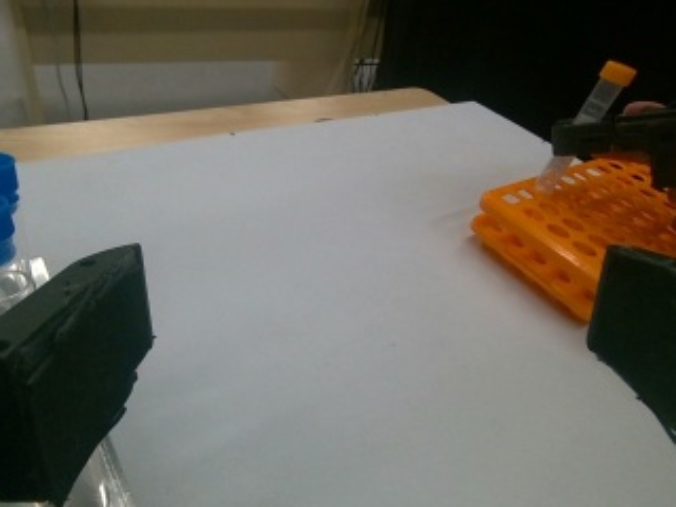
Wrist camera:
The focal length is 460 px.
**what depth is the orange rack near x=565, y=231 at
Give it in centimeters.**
about 34.9 centimeters

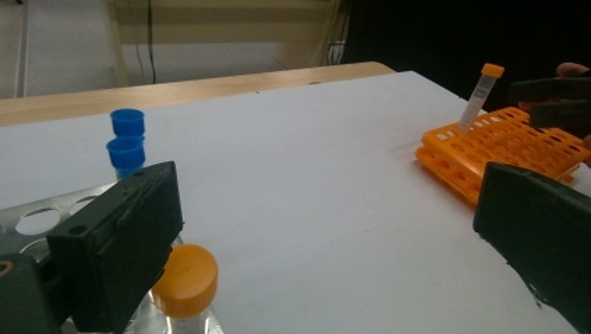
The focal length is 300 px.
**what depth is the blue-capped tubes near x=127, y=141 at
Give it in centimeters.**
about 15.0 centimeters

